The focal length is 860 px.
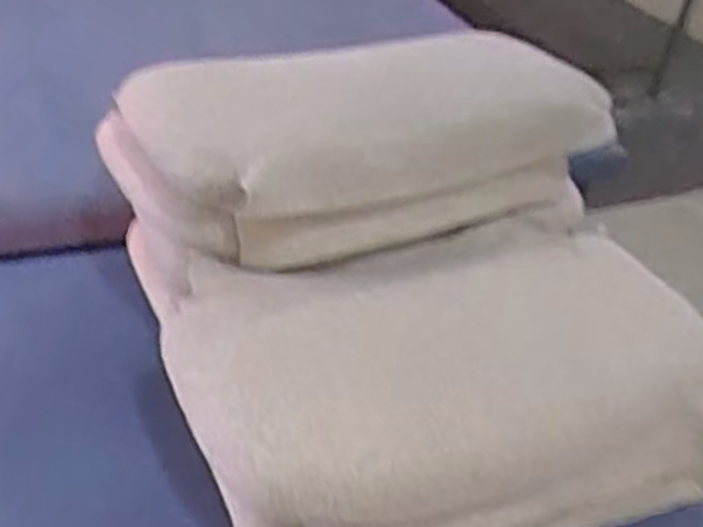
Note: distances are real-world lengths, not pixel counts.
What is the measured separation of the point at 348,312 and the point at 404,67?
0.26 metres

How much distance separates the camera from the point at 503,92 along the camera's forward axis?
0.83m

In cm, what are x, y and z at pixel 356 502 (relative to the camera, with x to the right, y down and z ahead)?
(0.3, 15.9, 57.3)

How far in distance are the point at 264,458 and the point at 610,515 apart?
1.043 ft

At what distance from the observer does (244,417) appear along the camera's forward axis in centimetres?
57.5

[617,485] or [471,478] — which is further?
[617,485]

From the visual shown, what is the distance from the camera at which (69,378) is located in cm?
77.1

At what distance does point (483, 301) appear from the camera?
0.71 m

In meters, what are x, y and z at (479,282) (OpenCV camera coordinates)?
(0.106, 0.016, 0.717)

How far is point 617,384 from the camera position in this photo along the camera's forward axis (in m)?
0.67

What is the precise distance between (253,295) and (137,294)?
0.20 meters

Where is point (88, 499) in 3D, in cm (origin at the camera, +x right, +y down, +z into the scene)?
(-20.9, 18.7, 66.9)

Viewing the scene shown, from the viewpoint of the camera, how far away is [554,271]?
749mm

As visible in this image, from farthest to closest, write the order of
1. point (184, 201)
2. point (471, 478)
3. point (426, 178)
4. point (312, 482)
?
point (426, 178) > point (184, 201) > point (471, 478) > point (312, 482)

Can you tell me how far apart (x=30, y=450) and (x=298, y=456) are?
0.28m

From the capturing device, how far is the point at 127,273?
2.827ft

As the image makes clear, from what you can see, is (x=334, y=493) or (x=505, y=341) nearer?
(x=334, y=493)

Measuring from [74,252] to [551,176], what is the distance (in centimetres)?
49.2

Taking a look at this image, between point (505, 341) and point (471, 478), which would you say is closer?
point (471, 478)

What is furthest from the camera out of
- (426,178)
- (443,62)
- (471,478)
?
(443,62)

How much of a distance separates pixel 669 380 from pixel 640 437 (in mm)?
53

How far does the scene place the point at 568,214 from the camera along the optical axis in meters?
0.85

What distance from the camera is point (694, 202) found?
231.4 centimetres
